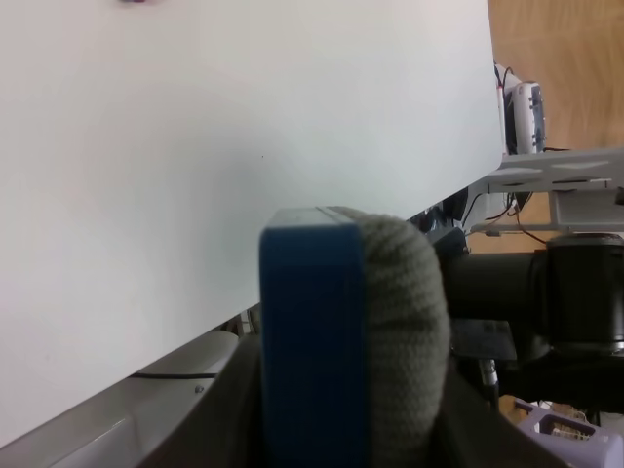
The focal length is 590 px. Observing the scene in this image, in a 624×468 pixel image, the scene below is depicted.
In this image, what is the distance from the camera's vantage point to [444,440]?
79mm

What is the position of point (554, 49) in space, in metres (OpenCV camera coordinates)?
(1.175, -0.915, 2.950)

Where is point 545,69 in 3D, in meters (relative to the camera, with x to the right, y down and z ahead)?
(1.115, -0.802, 2.906)

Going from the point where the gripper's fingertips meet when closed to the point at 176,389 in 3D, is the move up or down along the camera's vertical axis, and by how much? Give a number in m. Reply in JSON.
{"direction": "down", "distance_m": 0.125}

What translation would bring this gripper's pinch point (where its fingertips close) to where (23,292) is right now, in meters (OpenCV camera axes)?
(-0.161, 0.003, 0.204)

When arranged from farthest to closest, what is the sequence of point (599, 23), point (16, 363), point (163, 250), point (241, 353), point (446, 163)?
point (599, 23) → point (446, 163) → point (163, 250) → point (16, 363) → point (241, 353)

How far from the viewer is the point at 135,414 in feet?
1.838

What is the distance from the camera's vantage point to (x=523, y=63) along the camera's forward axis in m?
2.723

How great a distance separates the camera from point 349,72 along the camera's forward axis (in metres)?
0.559

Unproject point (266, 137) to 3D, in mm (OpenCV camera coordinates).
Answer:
(-38, -77, 472)

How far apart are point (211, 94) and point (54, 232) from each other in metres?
0.153

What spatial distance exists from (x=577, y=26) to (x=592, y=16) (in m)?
0.079

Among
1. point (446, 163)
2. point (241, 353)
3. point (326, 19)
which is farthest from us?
point (446, 163)

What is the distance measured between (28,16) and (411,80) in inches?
16.40

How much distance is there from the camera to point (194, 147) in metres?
0.415

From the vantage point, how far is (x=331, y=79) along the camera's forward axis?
539 millimetres

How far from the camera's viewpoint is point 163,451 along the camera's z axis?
78 millimetres

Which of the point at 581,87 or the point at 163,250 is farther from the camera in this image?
the point at 581,87

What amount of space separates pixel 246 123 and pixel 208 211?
0.079 meters

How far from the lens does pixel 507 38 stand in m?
2.601

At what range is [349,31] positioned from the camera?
0.560 m

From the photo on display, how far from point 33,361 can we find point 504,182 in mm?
1014

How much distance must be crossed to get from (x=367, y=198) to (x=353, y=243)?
19.80 inches

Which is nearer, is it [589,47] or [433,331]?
[433,331]

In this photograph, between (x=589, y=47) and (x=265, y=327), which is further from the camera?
(x=589, y=47)

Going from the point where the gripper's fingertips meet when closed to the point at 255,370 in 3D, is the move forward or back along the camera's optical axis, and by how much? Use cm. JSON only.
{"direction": "back", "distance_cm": 2.1}

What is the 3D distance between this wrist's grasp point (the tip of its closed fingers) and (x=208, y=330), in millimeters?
317
